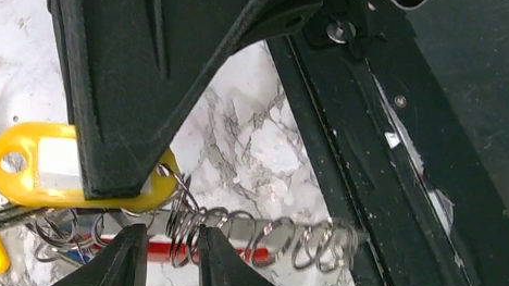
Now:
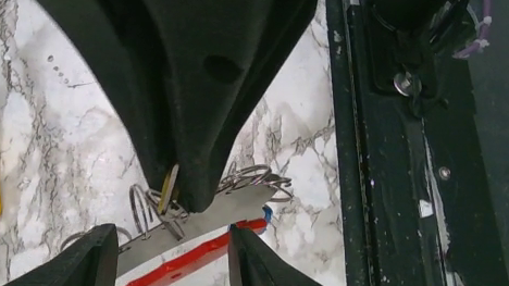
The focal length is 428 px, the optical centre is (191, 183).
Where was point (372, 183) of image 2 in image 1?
[335, 132]
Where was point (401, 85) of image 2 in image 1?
[336, 34]
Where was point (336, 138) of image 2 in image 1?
[289, 103]
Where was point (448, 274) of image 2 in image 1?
[430, 193]
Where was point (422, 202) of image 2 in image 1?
[387, 135]
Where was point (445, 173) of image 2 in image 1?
[401, 101]
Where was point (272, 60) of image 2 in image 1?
moved
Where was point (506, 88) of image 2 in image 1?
[439, 3]
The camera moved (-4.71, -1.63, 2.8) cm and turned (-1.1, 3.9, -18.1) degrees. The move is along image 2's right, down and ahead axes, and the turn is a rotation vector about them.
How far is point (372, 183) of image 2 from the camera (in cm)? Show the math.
Match in image 1: (335, 132)
Lens distortion: small
With the camera's turn undone = (335, 132) rotated by (1.1, -3.9, 18.1) degrees = (314, 167)
Parallax in x = 314 - 372 = -58 px
Pixels from centre = 314 - 191 = 123 px
Depth = (focal length * move right - pixels from centre * move ahead) / parallax = (428 * (-4.71) - 123 * 2.8) / (-58) = (-2015.88 - 344.4) / (-58) = -2360.28 / (-58) = 40.7 cm
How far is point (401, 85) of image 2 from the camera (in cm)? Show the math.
Match in image 1: (336, 34)
Lens distortion: small
With the camera's turn undone = (336, 34) rotated by (1.1, -3.9, 18.1) degrees = (345, 76)
Parallax in x = 345 - 401 = -56 px
Pixels from centre = 345 - 191 = 154 px
Depth = (focal length * move right - pixels from centre * move ahead) / parallax = (428 * (-4.71) - 154 * 2.8) / (-56) = (-2015.88 - 431.2) / (-56) = -2447.08 / (-56) = 43.7 cm
